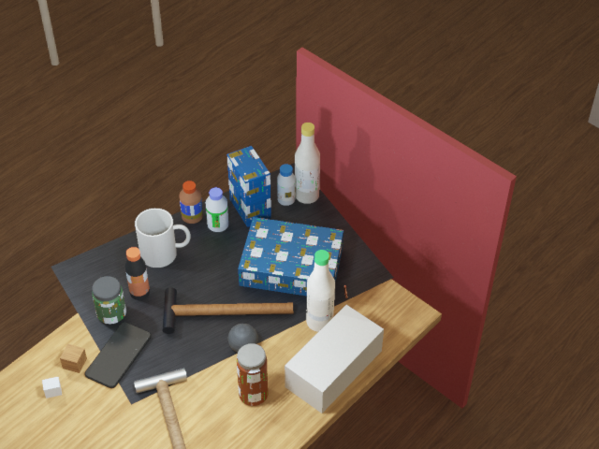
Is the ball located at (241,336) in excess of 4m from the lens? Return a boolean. false
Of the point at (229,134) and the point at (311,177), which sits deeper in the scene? The point at (229,134) is the more distant one.
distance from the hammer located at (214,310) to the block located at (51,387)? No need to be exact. That's roughly 0.4m.
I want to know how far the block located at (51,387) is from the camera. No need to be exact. Depth: 2.3m.
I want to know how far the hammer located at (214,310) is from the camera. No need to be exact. It's roughly 2.5m from the lens.
